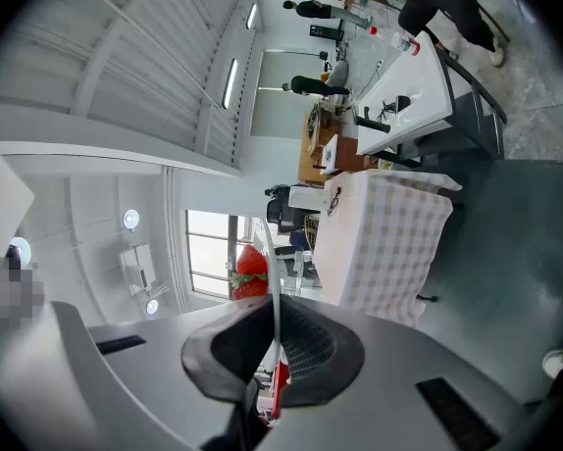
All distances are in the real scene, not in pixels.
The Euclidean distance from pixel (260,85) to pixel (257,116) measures 1.12 meters.
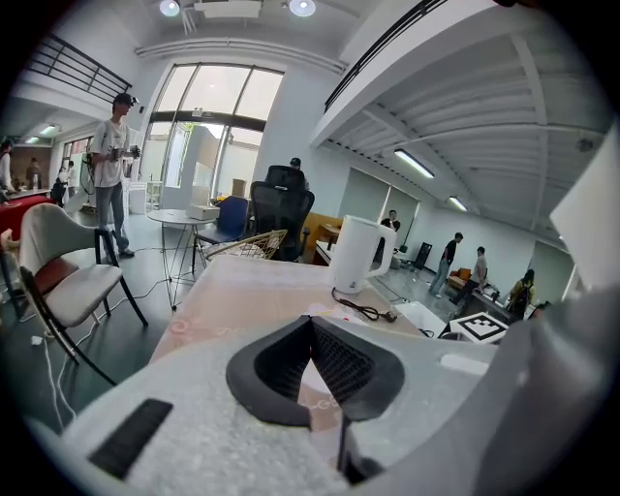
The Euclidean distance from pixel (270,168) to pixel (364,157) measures 3.79 meters.
